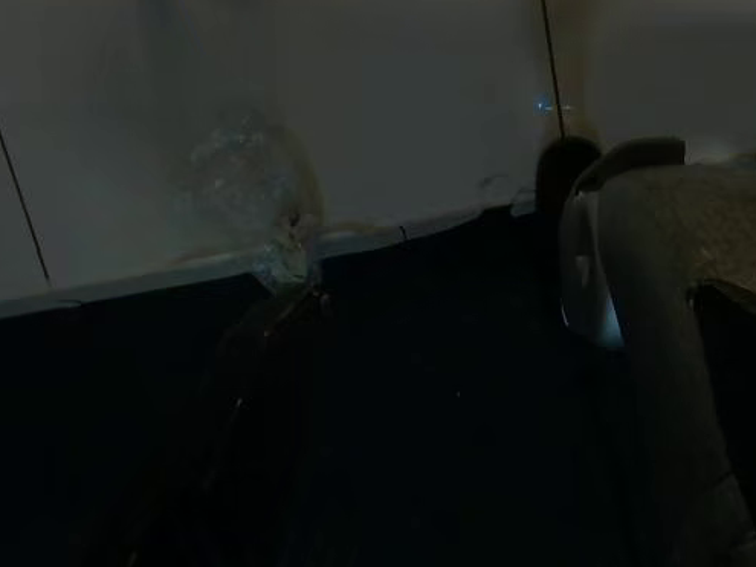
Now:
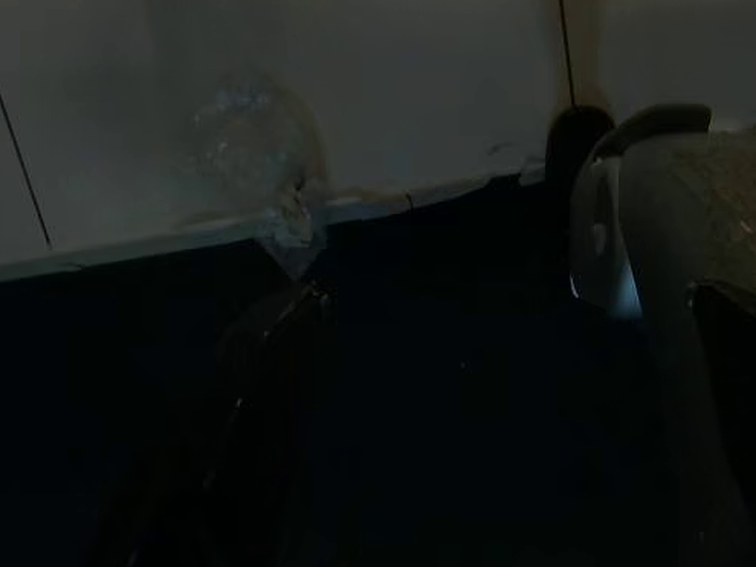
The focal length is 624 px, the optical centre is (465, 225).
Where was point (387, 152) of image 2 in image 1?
[380, 186]
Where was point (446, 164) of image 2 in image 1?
[439, 197]
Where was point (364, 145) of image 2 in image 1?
[357, 180]
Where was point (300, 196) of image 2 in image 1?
[294, 231]
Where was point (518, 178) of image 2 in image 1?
[510, 209]
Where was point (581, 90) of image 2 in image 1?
[569, 121]
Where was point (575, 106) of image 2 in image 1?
[564, 136]
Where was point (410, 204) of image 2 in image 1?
[403, 236]
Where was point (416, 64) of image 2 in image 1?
[407, 100]
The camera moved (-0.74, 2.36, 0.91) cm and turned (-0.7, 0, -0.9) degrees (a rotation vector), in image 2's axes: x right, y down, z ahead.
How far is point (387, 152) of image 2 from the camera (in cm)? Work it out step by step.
Match in image 1: (380, 186)
Lens distortion: small
Corrected for the turn = (380, 186) rotated by (0.7, 0, 0.9) degrees = (381, 177)
Parallax in y = 177 − 152 = 25 px
Pixels from centre = 177 − 225 = -48 px
Depth = (focal length × move down − pixels from centre × move ahead) / parallax = (624 × 2.36 − (-48) × 0.91) / 25 = (1472.64 − (-43.68)) / 25 = 1516.32 / 25 = 60.7 cm
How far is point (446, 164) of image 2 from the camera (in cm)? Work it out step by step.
Match in image 1: (439, 197)
Lens distortion: small
Corrected for the turn = (439, 197) rotated by (0.7, 0, 0.9) degrees = (439, 189)
Parallax in y = 189 − 164 = 25 px
Pixels from centre = 189 − 225 = -36 px
Depth = (focal length × move down − pixels from centre × move ahead) / parallax = (624 × 2.36 − (-36) × 0.91) / 25 = (1472.64 − (-32.76)) / 25 = 1505.4 / 25 = 60.2 cm
